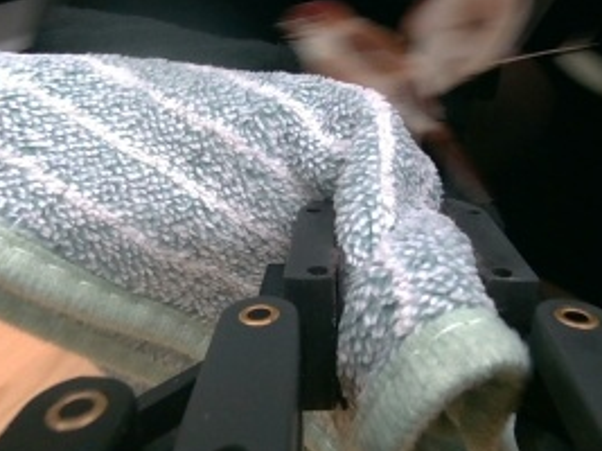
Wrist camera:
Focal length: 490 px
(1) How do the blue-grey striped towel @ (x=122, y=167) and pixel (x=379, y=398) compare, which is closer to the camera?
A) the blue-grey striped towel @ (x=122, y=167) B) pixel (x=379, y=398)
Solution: B
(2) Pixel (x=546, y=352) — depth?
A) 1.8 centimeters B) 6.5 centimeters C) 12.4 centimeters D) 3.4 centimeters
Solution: B
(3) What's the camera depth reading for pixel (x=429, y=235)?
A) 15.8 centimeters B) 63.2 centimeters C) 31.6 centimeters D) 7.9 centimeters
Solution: D
